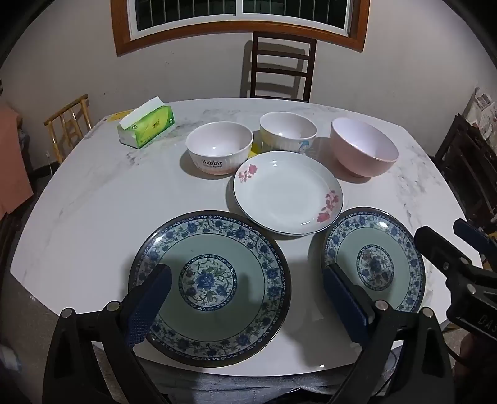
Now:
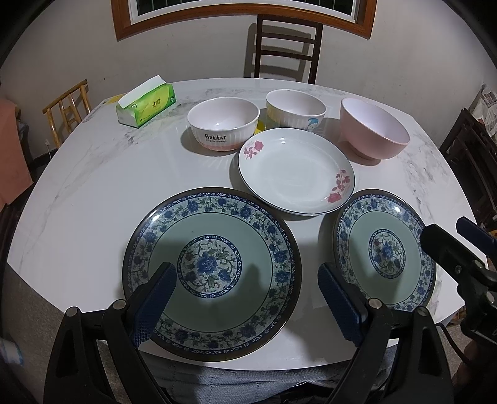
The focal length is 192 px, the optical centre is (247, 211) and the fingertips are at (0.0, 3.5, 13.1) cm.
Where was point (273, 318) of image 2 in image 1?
[265, 328]
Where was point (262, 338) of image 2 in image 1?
[256, 346]
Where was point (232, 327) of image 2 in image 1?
[229, 337]
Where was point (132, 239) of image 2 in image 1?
[136, 258]
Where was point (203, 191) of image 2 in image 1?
[201, 214]
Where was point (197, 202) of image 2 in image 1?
[196, 224]
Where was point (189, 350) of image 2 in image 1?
[190, 357]
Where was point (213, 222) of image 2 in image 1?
[210, 243]
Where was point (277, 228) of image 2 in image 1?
[269, 248]
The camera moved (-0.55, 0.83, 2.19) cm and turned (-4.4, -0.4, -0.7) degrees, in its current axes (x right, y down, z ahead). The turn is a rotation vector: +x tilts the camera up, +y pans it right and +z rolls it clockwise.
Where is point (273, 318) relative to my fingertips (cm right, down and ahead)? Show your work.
Match in image 1: (265, 328)
Lens distortion: too large to triangulate
Depth ≈ 16.2 cm
Right of the camera ≈ 2.5 cm
Down from the camera ≈ 10.2 cm
From the fingertips = (right, down, depth) - fingertips = (2.5, 10.2, 16.2) - (0.0, 3.5, 13.1) = (2.5, 6.7, 3.1) cm
Between the fingers? no
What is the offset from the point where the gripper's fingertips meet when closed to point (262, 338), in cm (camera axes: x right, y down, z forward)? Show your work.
Match in image 1: (256, 346)
Lens distortion: too large to triangulate
Depth ≈ 14.9 cm
Right of the camera ≈ 1.4 cm
Down from the camera ≈ 11.7 cm
From the fingertips = (right, down, depth) - fingertips = (1.4, 11.7, 14.9) - (0.0, 3.5, 13.1) = (1.4, 8.2, 1.8) cm
Between the fingers? no
